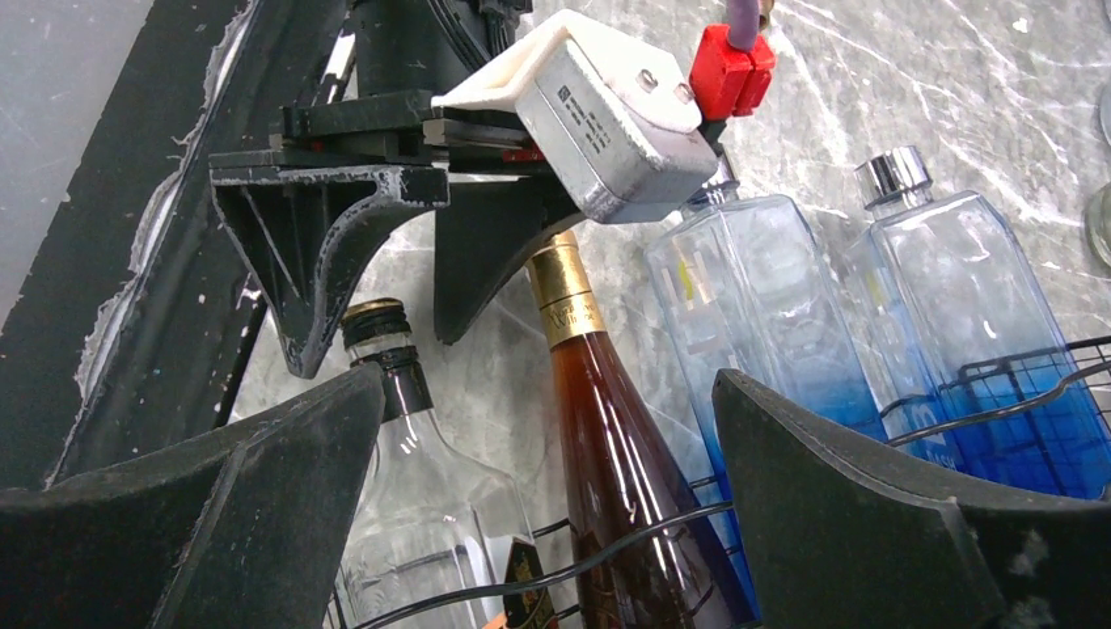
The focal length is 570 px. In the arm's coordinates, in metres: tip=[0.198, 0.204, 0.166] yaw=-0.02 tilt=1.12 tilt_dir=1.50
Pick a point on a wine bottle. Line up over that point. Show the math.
Wine bottle: at (664, 583)
Where the gripper would land: (524, 418)
Offset right in the picture ≈ 0.056 m
Offset up in the picture ≈ -0.070 m
Picture right, in the arm's axes = (cos(yaw), sin(yaw)) = (cos(-0.02), sin(-0.02)) = (1.000, -0.020)
Picture up, in the arm's axes = (-sin(yaw), cos(yaw)) = (0.020, 1.000)
Move = offset right · picture right + offset up · picture up = 0.056 · (1.000, -0.020) + (-0.070) · (0.020, 1.000) = (0.055, -0.071) m
Goal = tip + move = (0.198, 0.204) + (0.055, -0.071) = (0.253, 0.133) m
Distance to move = √(0.055² + (-0.071)²) = 0.090 m
Lined up already (within 0.02 m)? 0.090 ≥ 0.02, so no
